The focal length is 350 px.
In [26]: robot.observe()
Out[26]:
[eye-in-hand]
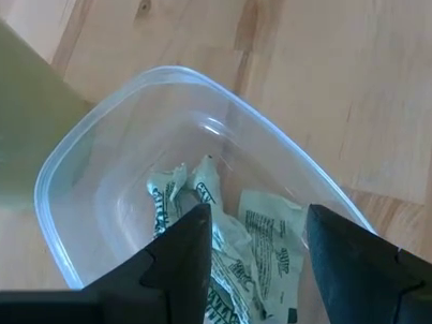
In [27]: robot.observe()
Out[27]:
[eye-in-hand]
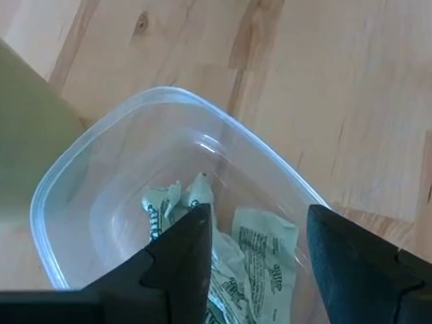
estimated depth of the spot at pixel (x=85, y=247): 18.3 cm.
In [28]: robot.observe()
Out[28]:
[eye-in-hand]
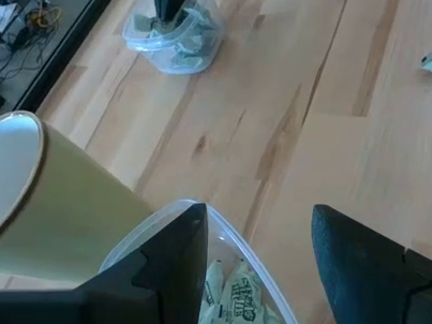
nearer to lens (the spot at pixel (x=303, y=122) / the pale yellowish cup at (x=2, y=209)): The pale yellowish cup at (x=2, y=209).
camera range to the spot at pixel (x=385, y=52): 25.9 cm.
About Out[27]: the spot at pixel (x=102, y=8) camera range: 22.6 cm.
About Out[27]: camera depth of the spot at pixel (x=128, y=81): 20.8 cm.
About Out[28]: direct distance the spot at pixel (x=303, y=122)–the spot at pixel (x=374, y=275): 20.6 cm.
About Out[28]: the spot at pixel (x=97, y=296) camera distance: 3.7 cm.
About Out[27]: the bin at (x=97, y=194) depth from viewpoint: 19.1 cm.
